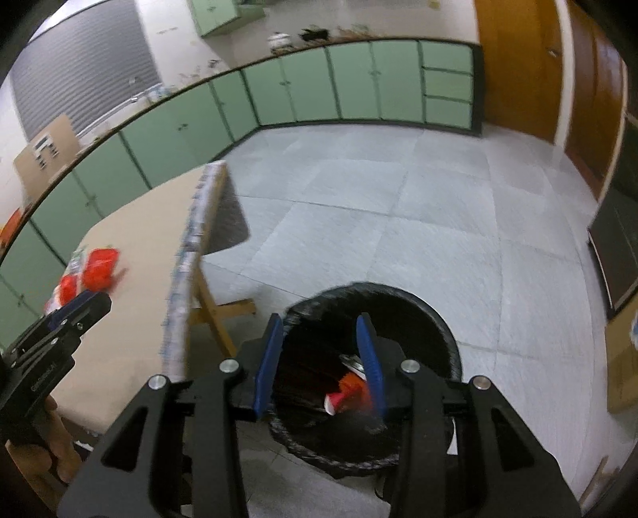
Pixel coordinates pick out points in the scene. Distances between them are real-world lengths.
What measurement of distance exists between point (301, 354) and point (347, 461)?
0.773 feet

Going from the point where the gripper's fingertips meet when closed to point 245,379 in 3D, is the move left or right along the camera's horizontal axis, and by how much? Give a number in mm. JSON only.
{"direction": "left", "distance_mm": 26}

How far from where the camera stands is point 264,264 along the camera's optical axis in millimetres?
958

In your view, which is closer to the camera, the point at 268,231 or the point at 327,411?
the point at 327,411

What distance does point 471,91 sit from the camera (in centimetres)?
115.5

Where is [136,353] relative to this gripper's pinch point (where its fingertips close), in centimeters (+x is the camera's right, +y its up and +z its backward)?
(-20.8, -6.8, -7.2)

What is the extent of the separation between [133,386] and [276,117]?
8.082ft

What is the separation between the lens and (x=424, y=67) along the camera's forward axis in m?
1.197

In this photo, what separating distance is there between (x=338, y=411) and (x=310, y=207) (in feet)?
2.957

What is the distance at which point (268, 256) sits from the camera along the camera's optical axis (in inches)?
38.85

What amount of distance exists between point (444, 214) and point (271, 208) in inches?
32.79

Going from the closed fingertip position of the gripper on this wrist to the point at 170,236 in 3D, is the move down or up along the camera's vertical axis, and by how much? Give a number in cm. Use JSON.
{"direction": "up", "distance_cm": 7.5}

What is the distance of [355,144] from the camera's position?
5.041 ft

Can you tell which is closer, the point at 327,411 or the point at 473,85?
the point at 327,411

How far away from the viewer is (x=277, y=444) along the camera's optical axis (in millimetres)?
525

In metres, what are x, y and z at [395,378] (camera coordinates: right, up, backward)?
(0.025, -0.040, -0.073)

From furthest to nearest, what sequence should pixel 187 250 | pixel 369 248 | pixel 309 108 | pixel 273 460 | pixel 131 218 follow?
pixel 309 108 → pixel 369 248 → pixel 273 460 → pixel 131 218 → pixel 187 250

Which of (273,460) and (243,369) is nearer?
(243,369)

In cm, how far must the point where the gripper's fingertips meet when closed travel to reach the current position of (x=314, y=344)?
37.9

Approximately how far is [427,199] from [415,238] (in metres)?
0.272

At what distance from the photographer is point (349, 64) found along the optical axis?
4.630ft

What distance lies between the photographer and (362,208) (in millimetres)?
1070

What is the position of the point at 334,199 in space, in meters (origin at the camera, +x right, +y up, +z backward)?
(0.063, 0.292, -1.151)

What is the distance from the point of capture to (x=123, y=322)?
235 mm

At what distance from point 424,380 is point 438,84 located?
192.0 centimetres

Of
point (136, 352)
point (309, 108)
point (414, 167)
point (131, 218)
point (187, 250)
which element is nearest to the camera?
point (136, 352)

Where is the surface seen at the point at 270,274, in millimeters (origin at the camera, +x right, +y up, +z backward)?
(-191, -54, -919)
